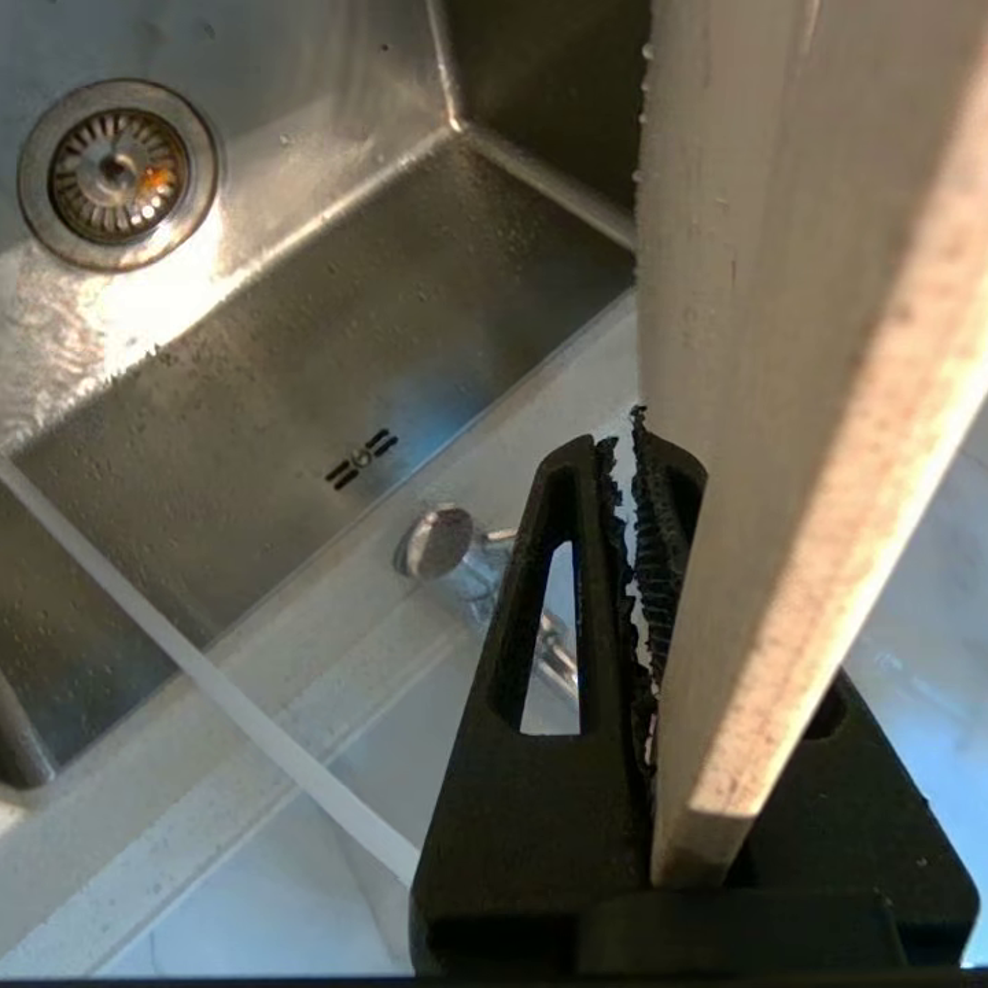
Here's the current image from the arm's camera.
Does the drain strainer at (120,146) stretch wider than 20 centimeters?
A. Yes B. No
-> B.
